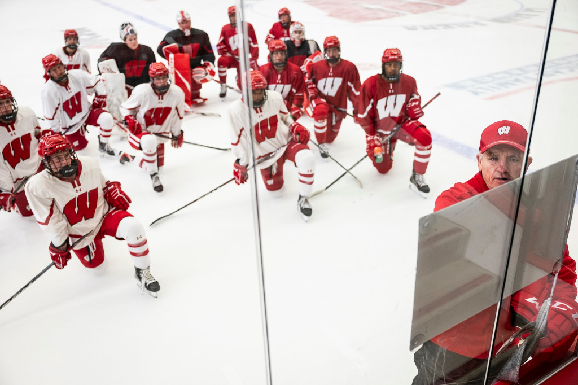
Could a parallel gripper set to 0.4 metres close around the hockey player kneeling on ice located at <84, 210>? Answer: No
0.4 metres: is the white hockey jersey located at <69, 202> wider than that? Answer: Yes
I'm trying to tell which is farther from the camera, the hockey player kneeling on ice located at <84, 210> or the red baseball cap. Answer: The hockey player kneeling on ice sits farther back.
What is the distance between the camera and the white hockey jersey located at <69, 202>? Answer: Roughly 4.65 metres.
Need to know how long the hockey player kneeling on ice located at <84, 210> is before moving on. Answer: Roughly 1.23 metres at its longest.
